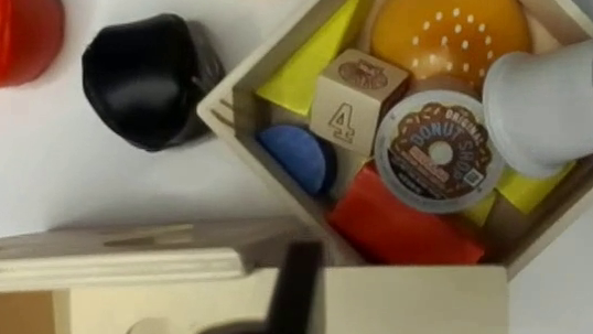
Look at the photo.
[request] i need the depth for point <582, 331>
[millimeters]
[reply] 355mm
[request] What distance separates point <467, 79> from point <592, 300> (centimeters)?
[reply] 11.6cm
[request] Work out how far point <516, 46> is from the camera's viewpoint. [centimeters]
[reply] 34.2cm
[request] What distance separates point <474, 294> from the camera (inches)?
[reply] 9.1in
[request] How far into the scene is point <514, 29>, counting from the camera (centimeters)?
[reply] 34.2cm
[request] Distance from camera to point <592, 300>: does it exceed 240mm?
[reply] yes
